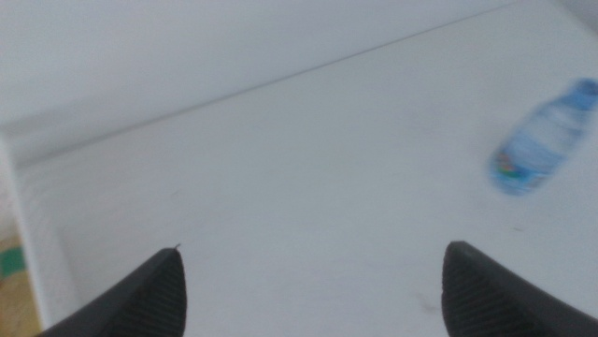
Question: 160 millimetres forward along the gripper axis — would that still leave it short of the bottle at 541,136? Write 1 for yes and 0 for no.
Answer: 1

Question: The bottle at 541,136, relative to the gripper: left side or right side? Tell me briefly.
Answer: right

